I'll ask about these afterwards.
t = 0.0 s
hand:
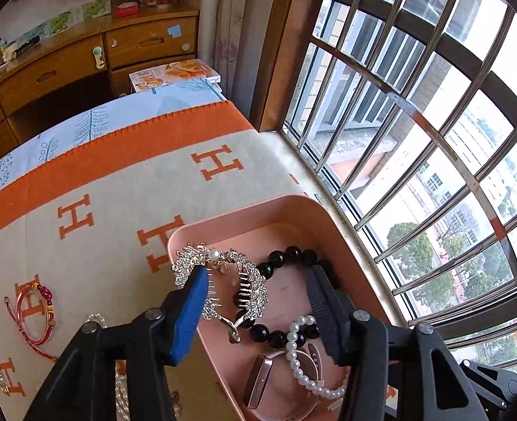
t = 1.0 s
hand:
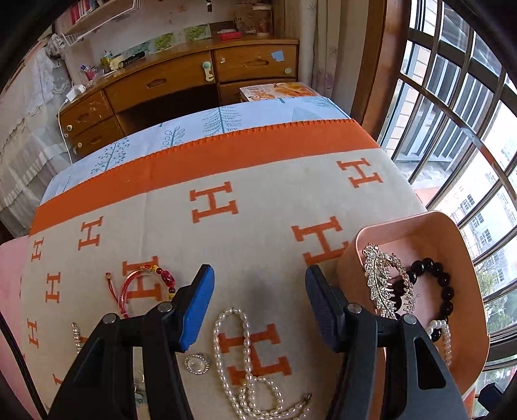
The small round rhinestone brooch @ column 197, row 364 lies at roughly 0.120 m from the camera.
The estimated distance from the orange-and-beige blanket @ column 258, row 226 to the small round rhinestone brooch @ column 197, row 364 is 0.133 m.
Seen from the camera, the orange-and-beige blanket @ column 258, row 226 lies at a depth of 0.182 m.
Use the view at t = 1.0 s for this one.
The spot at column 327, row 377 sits 0.110 m from the camera.
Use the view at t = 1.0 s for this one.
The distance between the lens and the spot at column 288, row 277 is 0.156 m.
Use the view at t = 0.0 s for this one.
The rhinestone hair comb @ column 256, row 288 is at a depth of 0.164 m.
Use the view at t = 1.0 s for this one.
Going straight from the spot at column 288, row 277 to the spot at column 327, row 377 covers 0.092 m.
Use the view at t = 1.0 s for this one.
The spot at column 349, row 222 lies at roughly 0.179 m from the camera.
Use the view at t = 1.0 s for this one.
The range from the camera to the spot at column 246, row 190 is 0.205 m.
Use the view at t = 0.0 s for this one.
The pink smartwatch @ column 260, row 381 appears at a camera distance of 0.125 m.
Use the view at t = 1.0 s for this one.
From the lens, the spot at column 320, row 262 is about 0.161 m away.
